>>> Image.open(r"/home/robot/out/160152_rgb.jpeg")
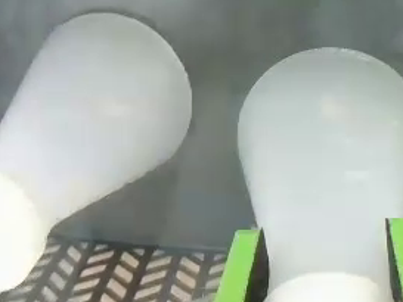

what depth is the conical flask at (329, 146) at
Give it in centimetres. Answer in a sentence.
The conical flask at (329, 146) sits 17.8 centimeters from the camera.

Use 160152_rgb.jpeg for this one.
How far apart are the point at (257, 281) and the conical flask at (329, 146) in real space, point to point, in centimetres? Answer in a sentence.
Measured point to point, the point at (257, 281) and the conical flask at (329, 146) are 6.6 centimeters apart.

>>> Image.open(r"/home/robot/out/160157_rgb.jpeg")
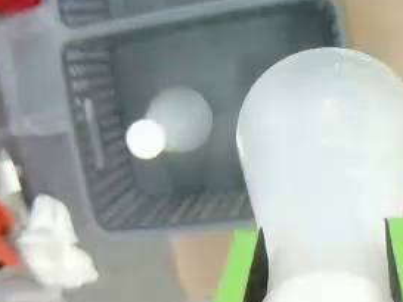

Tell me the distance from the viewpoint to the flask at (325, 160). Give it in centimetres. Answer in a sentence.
In camera coordinates, the flask at (325, 160) has a depth of 16.7 centimeters.

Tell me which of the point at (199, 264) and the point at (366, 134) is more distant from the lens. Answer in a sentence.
Comparing the point at (366, 134) and the point at (199, 264), the more distant object is the point at (199, 264).

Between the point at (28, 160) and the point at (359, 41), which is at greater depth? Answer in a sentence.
Between the point at (28, 160) and the point at (359, 41), the one lying at greater depth is the point at (28, 160).

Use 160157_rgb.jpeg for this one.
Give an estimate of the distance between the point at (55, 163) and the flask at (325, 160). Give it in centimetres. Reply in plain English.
Straight-line distance, the point at (55, 163) to the flask at (325, 160): 162.5 centimeters.

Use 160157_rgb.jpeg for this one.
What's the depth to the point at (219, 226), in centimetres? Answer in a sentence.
The depth of the point at (219, 226) is 56.3 centimeters.

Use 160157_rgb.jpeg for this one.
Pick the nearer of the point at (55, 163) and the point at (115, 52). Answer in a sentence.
Between the point at (55, 163) and the point at (115, 52), the one closer to the camera is the point at (115, 52).

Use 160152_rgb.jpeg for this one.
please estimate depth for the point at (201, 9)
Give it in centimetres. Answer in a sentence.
The scene depth at the point at (201, 9) is 24.7 centimeters.

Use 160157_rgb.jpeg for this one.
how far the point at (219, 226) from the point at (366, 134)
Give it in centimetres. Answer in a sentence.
Taking depth into account, the point at (219, 226) and the point at (366, 134) are 39.8 centimeters apart.

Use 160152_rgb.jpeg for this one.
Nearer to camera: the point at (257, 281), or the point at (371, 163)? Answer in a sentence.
Weighing the point at (257, 281) against the point at (371, 163) for camera distance, the nearer is the point at (257, 281).

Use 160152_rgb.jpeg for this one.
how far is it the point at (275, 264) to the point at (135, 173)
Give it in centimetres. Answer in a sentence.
The point at (135, 173) lies at a distance from the point at (275, 264) of about 10.9 centimeters.

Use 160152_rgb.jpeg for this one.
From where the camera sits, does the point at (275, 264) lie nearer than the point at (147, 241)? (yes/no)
Yes

